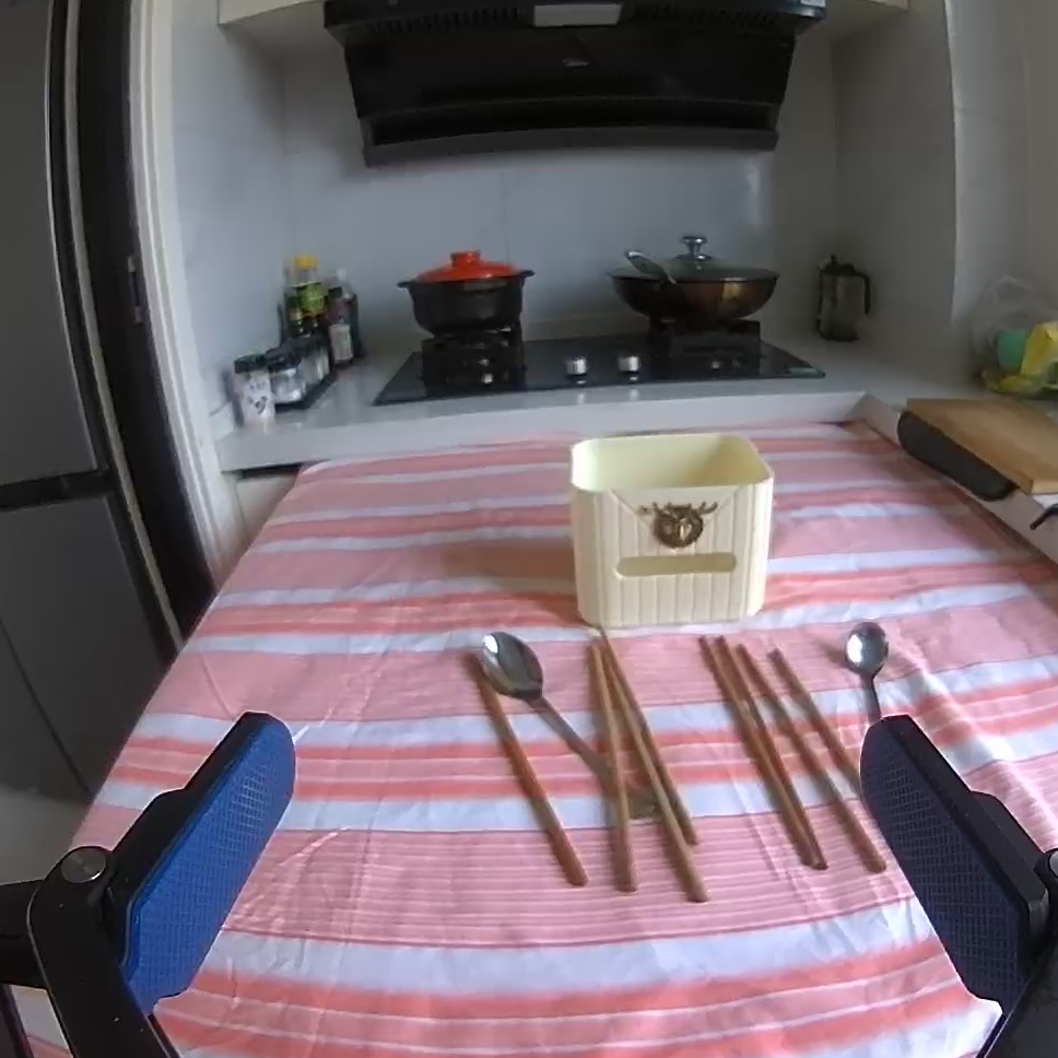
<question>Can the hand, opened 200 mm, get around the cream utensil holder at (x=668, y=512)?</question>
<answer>Yes</answer>
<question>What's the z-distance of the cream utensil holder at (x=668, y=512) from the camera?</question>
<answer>508 mm</answer>
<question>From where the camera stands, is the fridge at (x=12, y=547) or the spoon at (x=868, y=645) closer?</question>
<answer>The spoon</answer>
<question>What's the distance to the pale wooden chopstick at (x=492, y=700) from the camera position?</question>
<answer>478 mm</answer>
